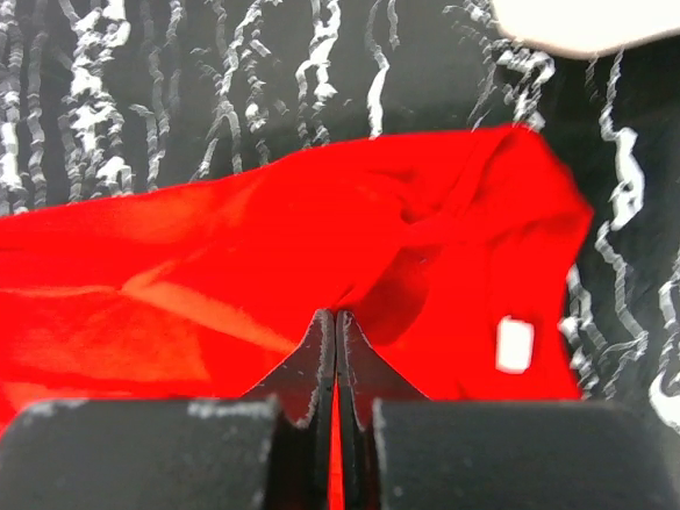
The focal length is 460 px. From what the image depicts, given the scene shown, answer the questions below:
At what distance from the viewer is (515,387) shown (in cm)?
25.4

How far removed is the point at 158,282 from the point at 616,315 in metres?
0.297

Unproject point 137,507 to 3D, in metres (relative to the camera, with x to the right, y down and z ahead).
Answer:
(-0.013, 0.017, 0.029)

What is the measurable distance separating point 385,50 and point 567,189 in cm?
14.3

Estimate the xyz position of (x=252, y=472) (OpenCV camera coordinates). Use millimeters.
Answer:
(-6, 15, 32)

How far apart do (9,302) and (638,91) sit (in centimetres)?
51.2

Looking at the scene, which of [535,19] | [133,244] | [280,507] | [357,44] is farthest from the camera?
[133,244]

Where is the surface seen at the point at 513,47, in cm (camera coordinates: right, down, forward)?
(10.1, -12.2, 26.6)

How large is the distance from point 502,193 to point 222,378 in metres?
0.229

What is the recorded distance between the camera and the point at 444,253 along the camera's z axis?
267mm

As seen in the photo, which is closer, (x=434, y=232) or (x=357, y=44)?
(x=434, y=232)

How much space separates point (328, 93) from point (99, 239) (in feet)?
0.708

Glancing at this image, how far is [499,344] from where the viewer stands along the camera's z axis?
25.5cm

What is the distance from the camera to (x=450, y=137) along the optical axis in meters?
0.263

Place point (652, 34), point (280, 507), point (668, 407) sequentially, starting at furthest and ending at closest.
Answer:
1. point (668, 407)
2. point (652, 34)
3. point (280, 507)

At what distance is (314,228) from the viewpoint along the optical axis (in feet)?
0.969

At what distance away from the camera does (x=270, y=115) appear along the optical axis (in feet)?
1.060

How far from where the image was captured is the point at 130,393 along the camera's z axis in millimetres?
360

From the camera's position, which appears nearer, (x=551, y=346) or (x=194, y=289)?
(x=551, y=346)

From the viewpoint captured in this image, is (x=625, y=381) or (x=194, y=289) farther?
(x=194, y=289)

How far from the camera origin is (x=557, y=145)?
0.257 m

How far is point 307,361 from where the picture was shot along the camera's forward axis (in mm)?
100

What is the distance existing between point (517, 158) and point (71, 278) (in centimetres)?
35.7
